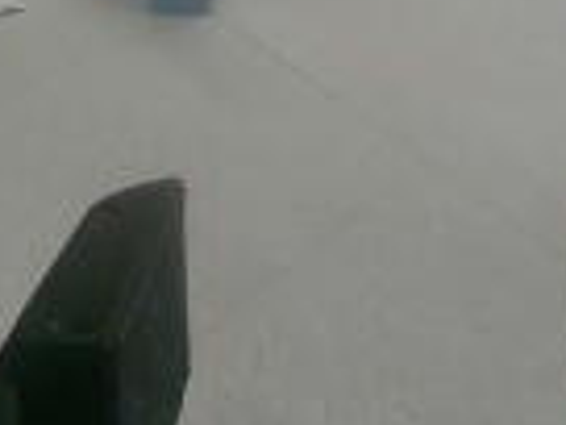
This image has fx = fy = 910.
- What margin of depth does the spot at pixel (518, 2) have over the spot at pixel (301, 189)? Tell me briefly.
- It's 1.8 inches deeper.
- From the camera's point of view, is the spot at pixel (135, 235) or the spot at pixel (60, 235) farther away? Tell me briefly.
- The spot at pixel (60, 235) is the farther one.
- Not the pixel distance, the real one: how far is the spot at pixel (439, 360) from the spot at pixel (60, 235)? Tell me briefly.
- About 3.0 inches.
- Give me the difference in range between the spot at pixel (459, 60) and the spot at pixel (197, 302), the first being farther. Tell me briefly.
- 1.9 inches more distance.
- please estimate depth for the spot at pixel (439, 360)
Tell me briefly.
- 6.5 inches.
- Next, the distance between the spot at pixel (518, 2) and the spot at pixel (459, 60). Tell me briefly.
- I get 1.2 inches.
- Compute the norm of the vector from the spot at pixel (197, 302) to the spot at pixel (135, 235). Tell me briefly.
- roughly 3.3 inches
